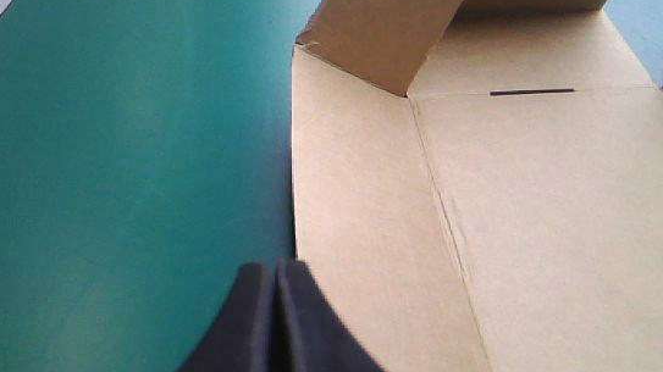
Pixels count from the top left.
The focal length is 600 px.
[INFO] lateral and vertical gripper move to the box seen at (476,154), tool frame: Right by 142 mm, down by 76 mm
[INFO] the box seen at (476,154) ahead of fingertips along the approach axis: 277 mm
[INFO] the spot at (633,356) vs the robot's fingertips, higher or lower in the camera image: Lower
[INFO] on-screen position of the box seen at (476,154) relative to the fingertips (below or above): Above
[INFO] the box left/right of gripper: Right
